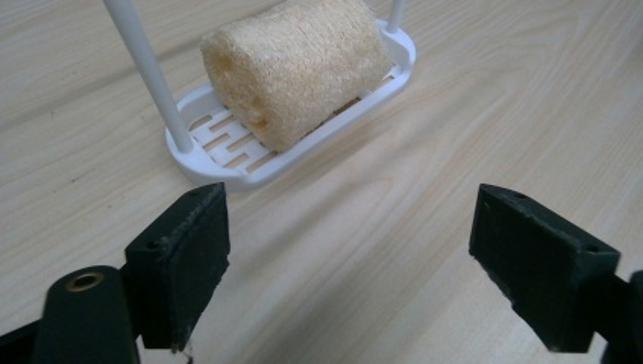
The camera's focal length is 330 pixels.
How far into the scene is the surface at x=284, y=234, counting from the camera?
=> Approximately 6.3 in
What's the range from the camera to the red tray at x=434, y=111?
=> I don't see the red tray anywhere in the frame.
What is the depth value of the surface at x=53, y=17?
=> Approximately 9.2 in
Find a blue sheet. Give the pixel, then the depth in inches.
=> I can't answer that: there isn't a blue sheet in the photo.
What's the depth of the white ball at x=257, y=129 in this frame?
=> No white ball in view, so I can't say.
Need depth of the white slatted plastic tray at x=228, y=152 from the camera.
=> Approximately 7.1 in
